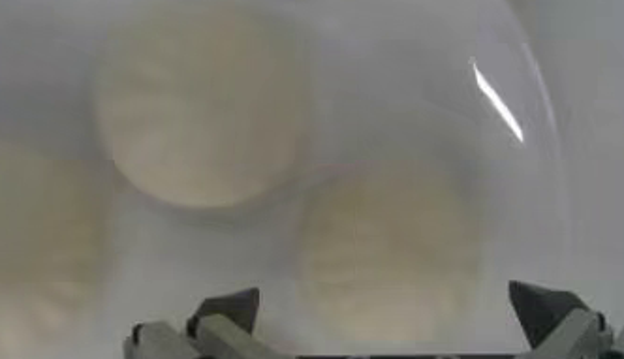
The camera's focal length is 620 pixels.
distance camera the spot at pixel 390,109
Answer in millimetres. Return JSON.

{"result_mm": 272}

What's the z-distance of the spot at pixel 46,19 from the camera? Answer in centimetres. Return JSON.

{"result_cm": 23.2}

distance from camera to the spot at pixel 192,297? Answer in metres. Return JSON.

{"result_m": 0.254}

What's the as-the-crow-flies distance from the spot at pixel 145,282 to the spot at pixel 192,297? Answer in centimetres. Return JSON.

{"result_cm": 1.9}

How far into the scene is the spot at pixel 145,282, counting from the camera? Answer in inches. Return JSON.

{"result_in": 9.8}

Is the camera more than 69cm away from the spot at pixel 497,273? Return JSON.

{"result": false}

